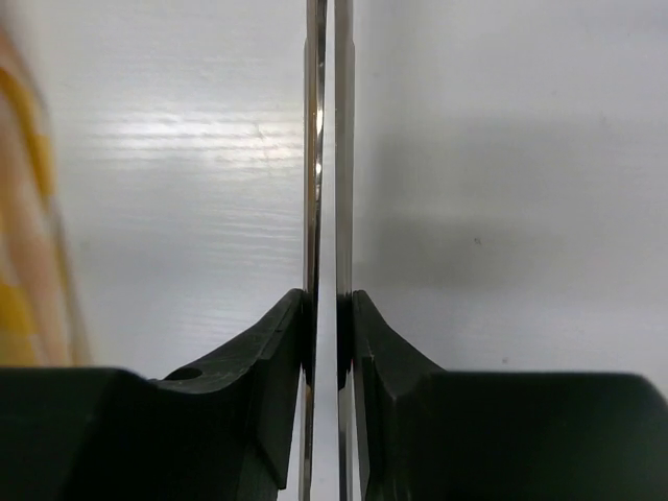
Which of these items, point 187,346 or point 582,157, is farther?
point 187,346

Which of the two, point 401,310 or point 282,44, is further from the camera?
point 401,310

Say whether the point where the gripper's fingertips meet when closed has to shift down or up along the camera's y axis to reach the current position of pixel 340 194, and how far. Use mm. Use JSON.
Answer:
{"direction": "up", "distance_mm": 42}

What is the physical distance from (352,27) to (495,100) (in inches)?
2.62

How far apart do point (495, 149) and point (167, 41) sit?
5.74 inches

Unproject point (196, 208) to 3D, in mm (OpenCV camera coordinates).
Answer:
(-66, -18, 184)

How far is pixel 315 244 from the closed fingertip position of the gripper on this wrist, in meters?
0.040

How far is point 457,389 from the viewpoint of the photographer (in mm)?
33

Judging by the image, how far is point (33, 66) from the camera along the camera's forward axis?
173 millimetres

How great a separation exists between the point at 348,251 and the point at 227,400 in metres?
0.128

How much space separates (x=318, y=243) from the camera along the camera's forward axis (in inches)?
7.22

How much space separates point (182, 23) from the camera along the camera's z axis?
16.8 centimetres

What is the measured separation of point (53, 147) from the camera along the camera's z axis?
180 millimetres

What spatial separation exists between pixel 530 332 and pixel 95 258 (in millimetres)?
207

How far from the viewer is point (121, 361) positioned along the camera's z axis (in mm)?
201

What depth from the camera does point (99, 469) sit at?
0.117 ft

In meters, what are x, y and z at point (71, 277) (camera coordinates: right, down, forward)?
(-0.129, 0.014, 0.193)

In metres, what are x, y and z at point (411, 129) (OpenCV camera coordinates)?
(0.029, -0.050, 0.175)

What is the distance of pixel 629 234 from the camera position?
18.1 cm

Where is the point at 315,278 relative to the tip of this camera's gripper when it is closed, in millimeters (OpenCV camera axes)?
(-7, -5, 36)

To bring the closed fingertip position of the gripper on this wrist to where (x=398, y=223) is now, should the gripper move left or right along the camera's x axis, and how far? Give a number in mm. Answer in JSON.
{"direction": "right", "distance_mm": 30}

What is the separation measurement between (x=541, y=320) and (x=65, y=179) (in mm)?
228

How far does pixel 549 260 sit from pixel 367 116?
0.341 feet

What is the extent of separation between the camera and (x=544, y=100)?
17.0 centimetres
